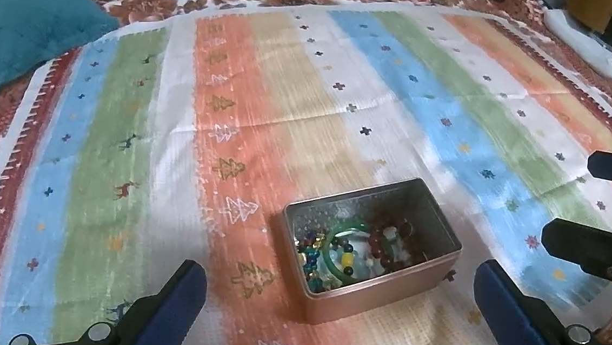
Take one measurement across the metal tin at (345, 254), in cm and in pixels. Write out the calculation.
Real size ≈ 16.6 cm
Opposite edges: (283, 267), (454, 233)
Size in the image = √((454 − 283)² + (267 − 233)²) = 174 px
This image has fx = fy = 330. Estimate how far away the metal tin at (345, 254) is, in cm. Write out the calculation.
Distance from the camera = focal length × real size ÷ size in the image = 330 × 16.6 ÷ 174 = 31.5 cm
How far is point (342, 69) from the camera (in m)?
0.571
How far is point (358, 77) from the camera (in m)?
0.558
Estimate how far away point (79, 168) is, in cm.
35.6
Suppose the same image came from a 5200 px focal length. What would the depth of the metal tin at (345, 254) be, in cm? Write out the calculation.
Distance from the camera = focal length × real size ÷ size in the image = 5200 × 16.6 ÷ 174 = 496.1 cm
